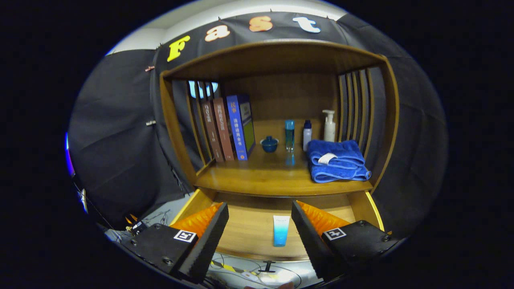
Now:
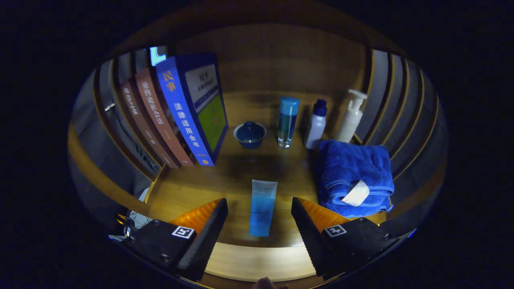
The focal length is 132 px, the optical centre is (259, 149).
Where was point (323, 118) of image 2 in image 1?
[310, 129]
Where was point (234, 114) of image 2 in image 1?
[259, 134]
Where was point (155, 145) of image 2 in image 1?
[214, 142]
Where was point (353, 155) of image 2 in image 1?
[326, 143]
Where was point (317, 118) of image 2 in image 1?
[306, 130]
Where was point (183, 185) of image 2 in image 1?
[227, 167]
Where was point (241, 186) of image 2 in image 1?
[264, 166]
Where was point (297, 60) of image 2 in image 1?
[292, 100]
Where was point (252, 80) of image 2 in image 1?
[269, 113]
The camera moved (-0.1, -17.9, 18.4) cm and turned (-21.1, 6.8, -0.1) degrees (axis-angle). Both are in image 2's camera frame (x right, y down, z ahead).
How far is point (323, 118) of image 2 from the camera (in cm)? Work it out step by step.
Same point in image 1: (310, 129)
Lens distortion: too large to triangulate
Estimated depth: about 22.6 cm
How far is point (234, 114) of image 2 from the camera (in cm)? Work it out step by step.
Same point in image 1: (259, 134)
Lens distortion: too large to triangulate
Estimated depth: about 33.5 cm
